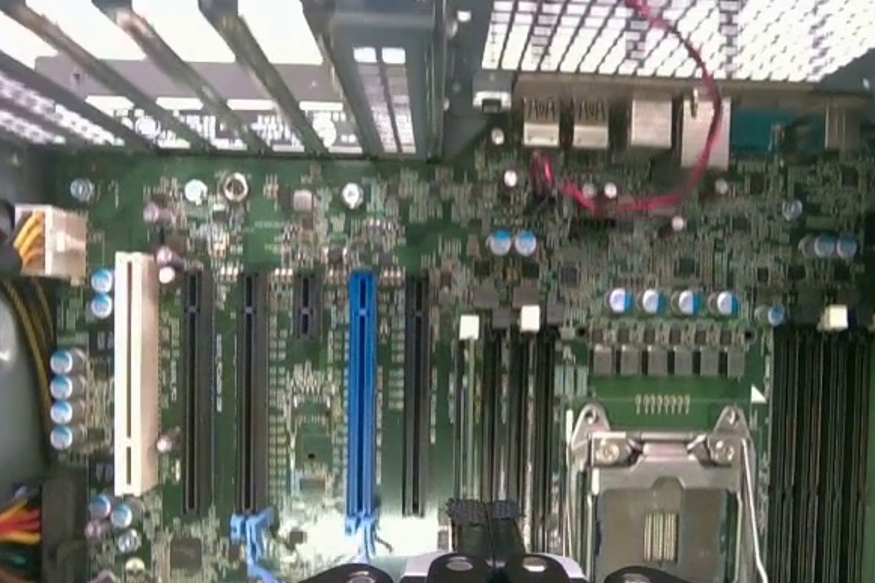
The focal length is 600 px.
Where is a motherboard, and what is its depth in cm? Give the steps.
Pixel: (312, 353)
Edges: (52, 409), (773, 358)
Apparent size = √((773 - 52)² + (409 - 358)²) = 723 px
Physical size ≈ 27.4 cm
Distance = focal length × physical size / apparent size = 600 × 27.4 / 723 = 22.7 cm
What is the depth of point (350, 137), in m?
0.199
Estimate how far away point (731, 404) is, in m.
0.234
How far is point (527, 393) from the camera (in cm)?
22.8
